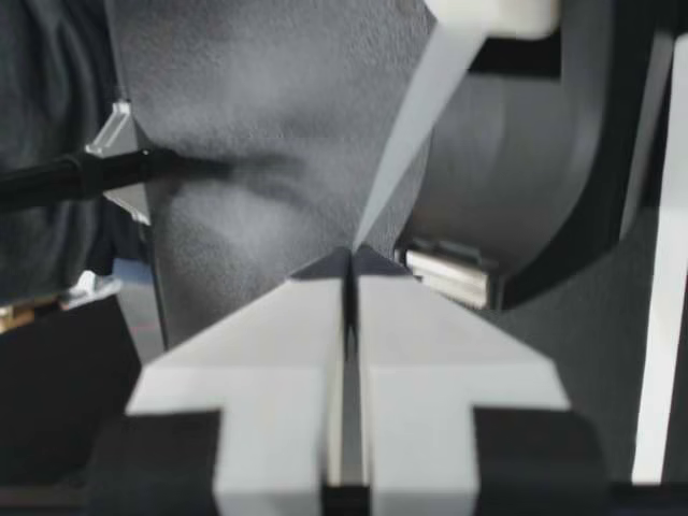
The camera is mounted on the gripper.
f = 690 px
1. Please compute the straight-line distance between the spot at (x=96, y=126) and the spot at (x=307, y=245). I need it in centimetres. Return JSON.
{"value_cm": 49.5}
2. Need the farther of the spot at (x=492, y=284) and the spot at (x=178, y=203) from the camera. Return JSON.
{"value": "spot at (x=178, y=203)"}
3. I need to know which is nearer the camera, the spot at (x=635, y=206) or the spot at (x=96, y=126). Return JSON.
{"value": "spot at (x=635, y=206)"}
4. For this image, determine the depth of the spot at (x=669, y=143). I need it in centimetres. Return JSON.
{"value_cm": 18.6}
5. What's the camera's distance to the spot at (x=657, y=134), in centimetres? Return JSON.
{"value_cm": 18.8}
6. Does the spot at (x=307, y=245) sit beyond the 10 centimeters mark from the camera? Return JSON.
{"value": true}
7. How far is the spot at (x=635, y=206) located from the spot at (x=492, y=284), in centimetres? Return JSON.
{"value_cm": 5.8}
